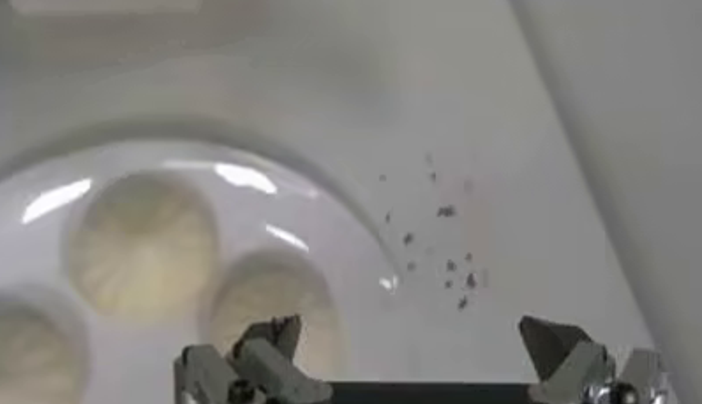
the point at x=367, y=119 distance from viewpoint: 42.8 cm
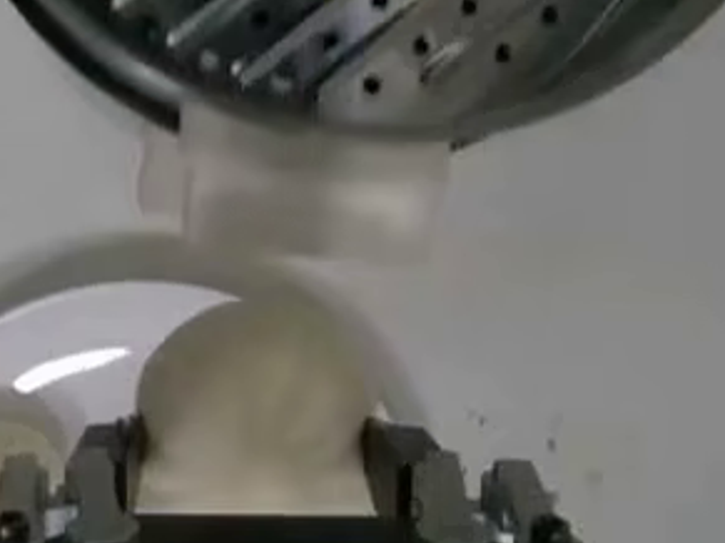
the point at x=661, y=280 distance from viewpoint: 51.5 cm
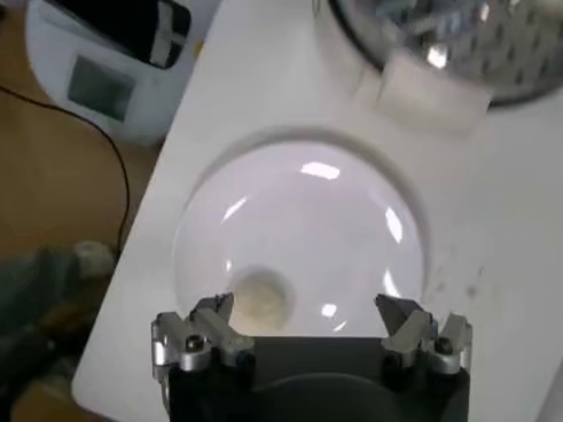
the point at x=146, y=52 distance from viewpoint: 96.1 cm
